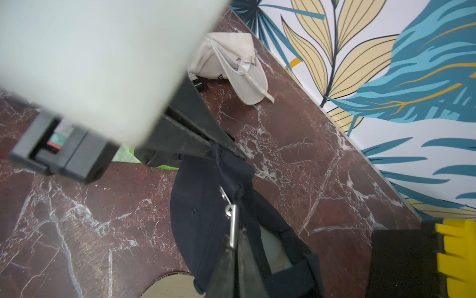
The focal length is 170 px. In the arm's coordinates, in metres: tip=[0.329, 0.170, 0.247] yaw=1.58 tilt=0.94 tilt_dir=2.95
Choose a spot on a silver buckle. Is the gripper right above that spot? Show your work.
Silver buckle: pixel (233, 221)
Spot straight below the gripper: (199, 235)
Gap right in the image ≈ -0.004 m
Gap up in the image ≈ 0.009 m
Image right, in the arm's axes = (cos(yaw), sin(yaw)) = (cos(1.58), sin(1.58)) = (-0.009, 1.000)
Image up, in the arm's axes = (-sin(yaw), cos(yaw)) = (-1.000, -0.009)
Move = gap right × image right + gap up × image up = -0.004 × (-0.009, 1.000) + 0.009 × (-1.000, -0.009) = (-0.009, -0.004) m
Target = tip + move = (0.329, 0.170) + (-0.009, -0.004) = (0.320, 0.166) m
Length of the move = √((-0.009)² + (-0.004)²) = 0.010 m
Lined up (within 0.02 m)? 0.010 < 0.02, so yes
